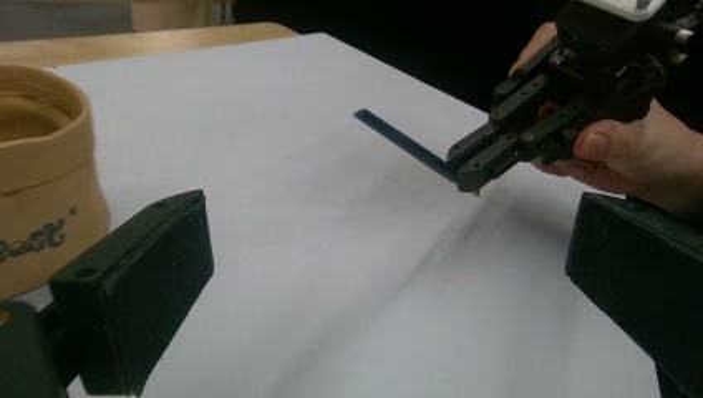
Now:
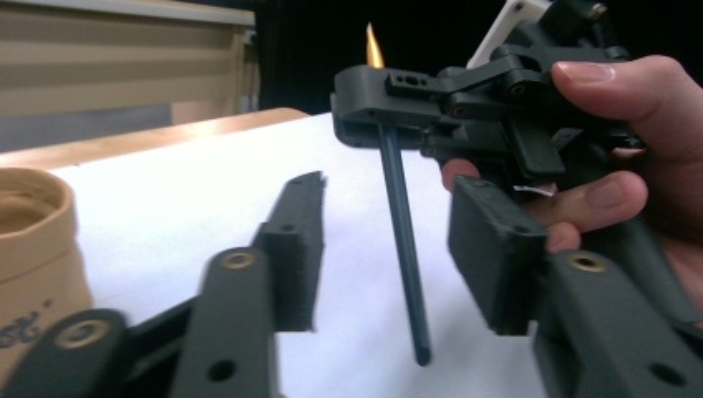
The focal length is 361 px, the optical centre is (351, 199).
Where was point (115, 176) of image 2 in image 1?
[100, 84]
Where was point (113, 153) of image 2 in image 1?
[90, 57]
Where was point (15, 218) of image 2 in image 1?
[19, 121]
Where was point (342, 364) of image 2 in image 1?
[347, 280]
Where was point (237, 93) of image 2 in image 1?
[209, 0]
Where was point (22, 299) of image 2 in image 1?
[50, 205]
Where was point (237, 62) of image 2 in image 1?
out of view
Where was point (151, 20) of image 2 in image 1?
out of view
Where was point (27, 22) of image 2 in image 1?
out of view
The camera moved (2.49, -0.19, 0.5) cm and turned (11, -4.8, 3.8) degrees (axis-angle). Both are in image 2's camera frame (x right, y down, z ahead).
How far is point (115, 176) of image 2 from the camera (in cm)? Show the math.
Match in image 1: (100, 84)
Lens distortion: small
With the camera's turn undone = (100, 84) rotated by (-11, 4.8, -3.8) degrees = (146, 175)
Disparity in x = 146 - 115 = 31 px
Pixels from centre = 146 - 351 = -205 px
Depth = (focal length × move right - pixels from centre × move ahead) / disparity = (361 × 2.49 - (-205) × 0.5) / 31 = (898.89 - (-102.5)) / 31 = 1001.39 / 31 = 32.3 cm
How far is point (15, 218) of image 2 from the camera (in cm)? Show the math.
Match in image 1: (19, 121)
Lens distortion: small
With the camera's turn undone = (19, 121) rotated by (-11, 4.8, -3.8) degrees = (74, 214)
Disparity in x = 74 - 15 = 59 px
Pixels from centre = 74 - 351 = -277 px
Depth = (focal length × move right - pixels from centre × move ahead) / disparity = (361 × 2.49 - (-277) × 0.5) / 59 = (898.89 - (-138.5)) / 59 = 1037.39 / 59 = 17.6 cm
